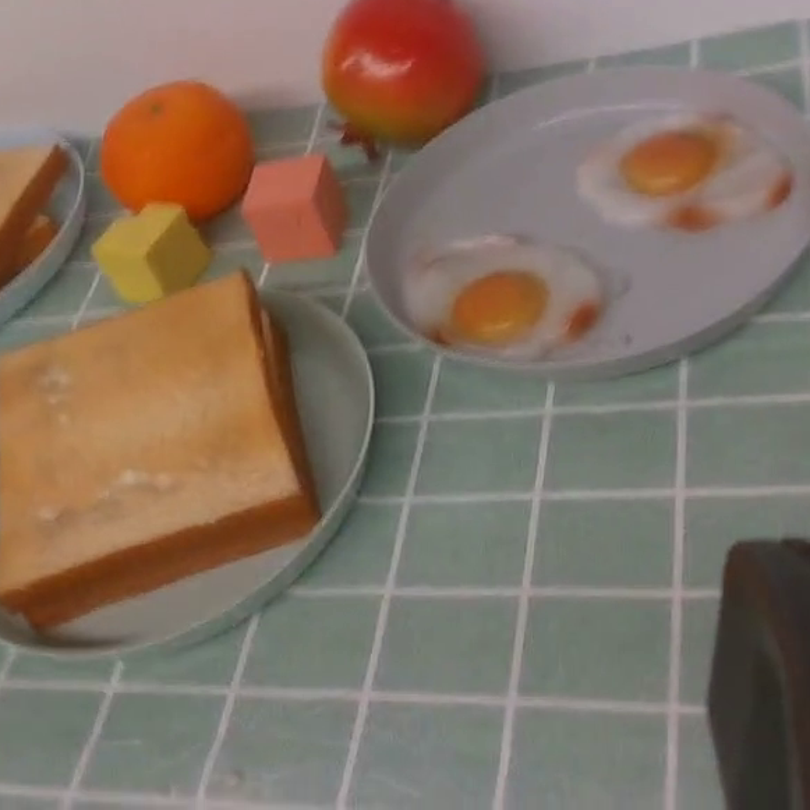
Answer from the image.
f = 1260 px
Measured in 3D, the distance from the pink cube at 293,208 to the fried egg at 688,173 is 170 mm.
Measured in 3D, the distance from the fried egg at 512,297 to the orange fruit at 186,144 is 192 mm.
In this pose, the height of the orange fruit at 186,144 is 57 mm.
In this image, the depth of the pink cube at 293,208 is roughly 569 mm.
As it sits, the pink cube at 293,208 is 34 mm tall.
